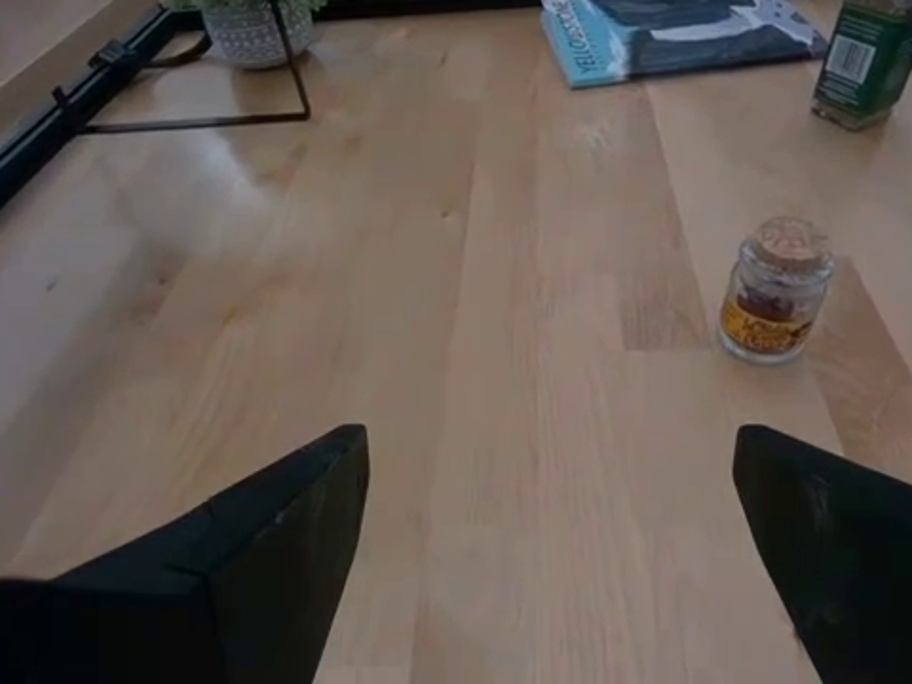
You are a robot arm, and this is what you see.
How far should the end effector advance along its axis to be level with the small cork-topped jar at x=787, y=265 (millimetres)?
152 mm.
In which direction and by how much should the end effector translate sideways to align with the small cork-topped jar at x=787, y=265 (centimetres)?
10.8 cm to the right.
